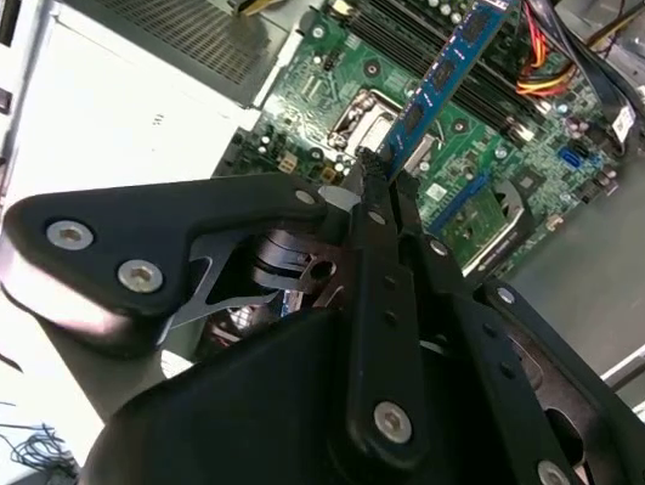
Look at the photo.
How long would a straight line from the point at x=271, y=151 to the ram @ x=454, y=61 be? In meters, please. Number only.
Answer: 0.228
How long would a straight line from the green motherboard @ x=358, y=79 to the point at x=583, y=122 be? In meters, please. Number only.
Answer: 0.159
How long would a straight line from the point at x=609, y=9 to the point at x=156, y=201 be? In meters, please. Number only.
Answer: 0.318
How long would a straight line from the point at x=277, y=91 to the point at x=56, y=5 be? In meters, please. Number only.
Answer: 0.171
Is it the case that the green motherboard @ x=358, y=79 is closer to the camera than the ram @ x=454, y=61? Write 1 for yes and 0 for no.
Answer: 0
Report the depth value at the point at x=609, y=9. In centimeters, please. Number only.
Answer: 28.5
